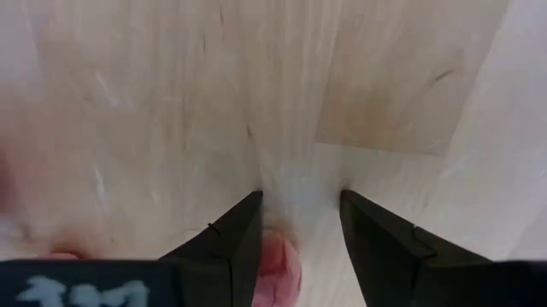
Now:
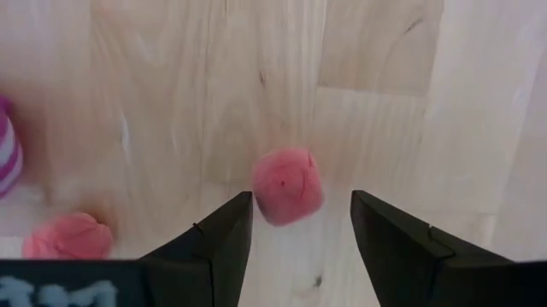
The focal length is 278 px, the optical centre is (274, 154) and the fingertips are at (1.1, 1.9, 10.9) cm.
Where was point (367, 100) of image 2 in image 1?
[373, 155]
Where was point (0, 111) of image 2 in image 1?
out of view
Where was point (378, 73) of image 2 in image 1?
[390, 128]
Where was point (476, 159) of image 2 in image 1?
[488, 218]
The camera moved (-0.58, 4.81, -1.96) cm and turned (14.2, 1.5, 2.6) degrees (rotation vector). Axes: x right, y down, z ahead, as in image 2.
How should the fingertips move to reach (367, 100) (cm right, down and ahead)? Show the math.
In image 1: (373, 155)
Lens distortion: small
With the camera's turn undone = (373, 155) rotated by (-14.2, -1.5, -2.6) degrees = (369, 221)
Shift in y = 221 − 100 = 121 px
Pixels from centre = 221 − 154 = 67 px
Depth = (focal length × move down − pixels from centre × move ahead) ÷ shift = (278 × 4.81 − 67 × (-1.96)) ÷ 121 = (1337.18 − (-131.32)) ÷ 121 = 1468.5 ÷ 121 = 12.1 cm
Right of the camera = (x − centre x) × depth ÷ focal length = (367 − 274) × 12.1 ÷ 278 = 4.0 cm
Down from the camera = (y − centre y) × depth ÷ focal length = (100 − 154) × 12.1 ÷ 278 = -2.4 cm
Offset = (right, down, depth) − fingertips = (4.0, -2.4, 12.1) − (1.1, 1.9, 10.9) = (2.9, -4.3, 1.2) cm
Would the fingertips close on that exact spot? no
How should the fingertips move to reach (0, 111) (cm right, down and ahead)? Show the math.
In image 1: out of view, so can't triangulate
Estimated depth ≈ 10.3 cm
Right of the camera = (x − centre x) × depth ÷ focal length = (0 − 274) × 10.3 ÷ 278 = -10.2 cm
Down from the camera = (y − centre y) × depth ÷ focal length = (111 − 154) × 10.3 ÷ 278 = -1.6 cm
Offset = (right, down, depth) − fingertips = (-10.2, -1.6, 10.3) − (1.1, 1.9, 10.9) = (-11.3, -3.5, -0.6) cm
Would the fingertips close on that exact spot? no
